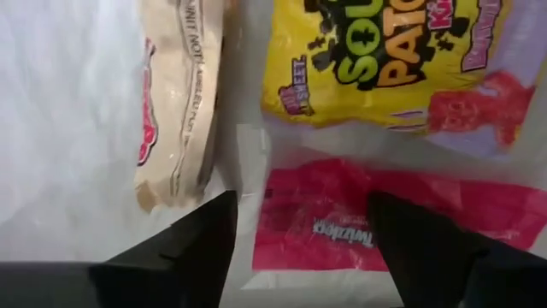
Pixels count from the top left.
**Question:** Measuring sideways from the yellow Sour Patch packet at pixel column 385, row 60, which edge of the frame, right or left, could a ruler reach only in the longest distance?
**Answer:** left

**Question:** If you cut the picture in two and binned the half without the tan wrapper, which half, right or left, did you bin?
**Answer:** right

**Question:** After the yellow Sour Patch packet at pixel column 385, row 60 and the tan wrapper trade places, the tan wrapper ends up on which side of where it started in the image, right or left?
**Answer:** right

